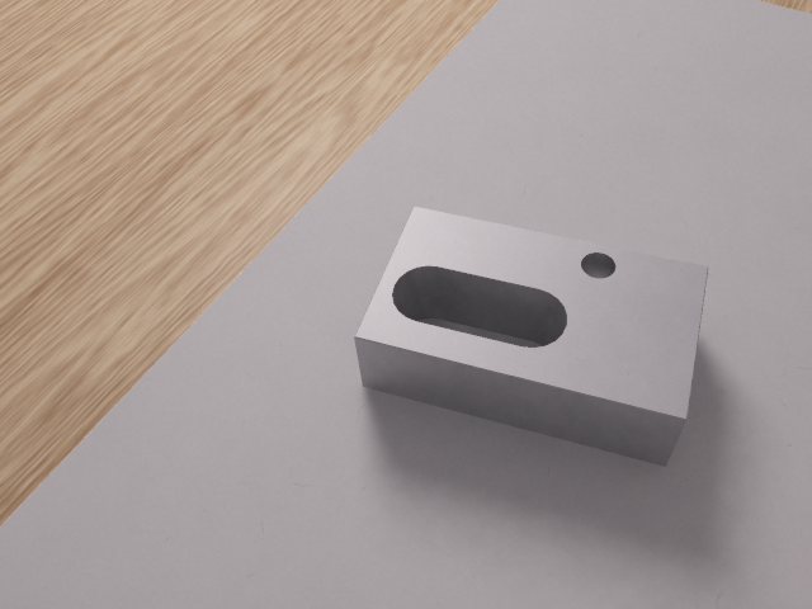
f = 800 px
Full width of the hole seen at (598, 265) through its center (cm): 2
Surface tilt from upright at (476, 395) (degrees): 0
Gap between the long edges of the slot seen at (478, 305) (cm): 4
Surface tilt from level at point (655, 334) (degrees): 0
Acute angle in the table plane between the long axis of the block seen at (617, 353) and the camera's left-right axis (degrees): 19
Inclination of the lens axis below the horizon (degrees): 52
